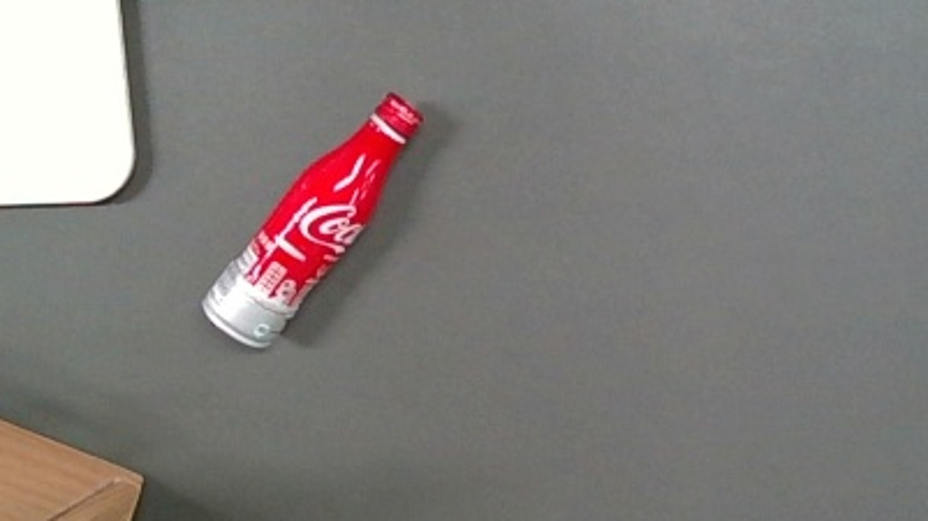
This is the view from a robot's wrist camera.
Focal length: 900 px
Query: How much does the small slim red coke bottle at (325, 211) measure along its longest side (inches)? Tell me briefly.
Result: The estimated length of the small slim red coke bottle at (325, 211) is 7.3 in.
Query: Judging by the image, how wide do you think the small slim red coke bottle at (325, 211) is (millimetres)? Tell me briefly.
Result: For the small slim red coke bottle at (325, 211), the width is 50 mm.
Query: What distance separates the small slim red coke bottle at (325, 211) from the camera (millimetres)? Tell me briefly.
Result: The small slim red coke bottle at (325, 211) lies at roughly 553 mm from the camera.
